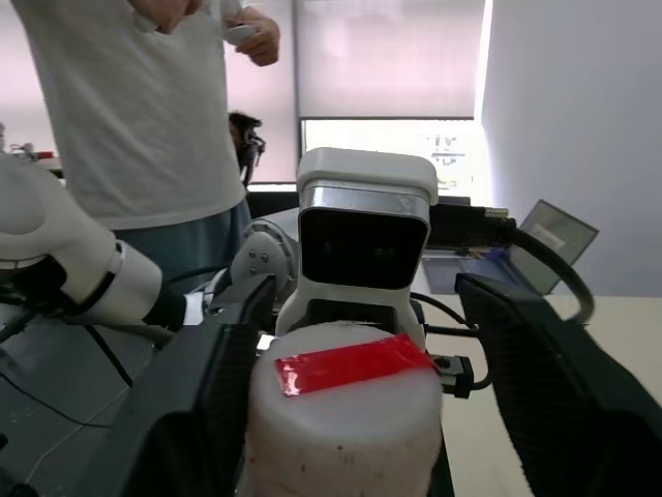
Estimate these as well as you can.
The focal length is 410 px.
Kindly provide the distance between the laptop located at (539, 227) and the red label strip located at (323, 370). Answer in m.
approx. 1.146m
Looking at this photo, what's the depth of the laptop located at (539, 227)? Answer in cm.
approx. 107.8cm
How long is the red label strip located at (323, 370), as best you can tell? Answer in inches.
approx. 1.3in
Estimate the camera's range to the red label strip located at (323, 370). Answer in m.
approx. 0.085m
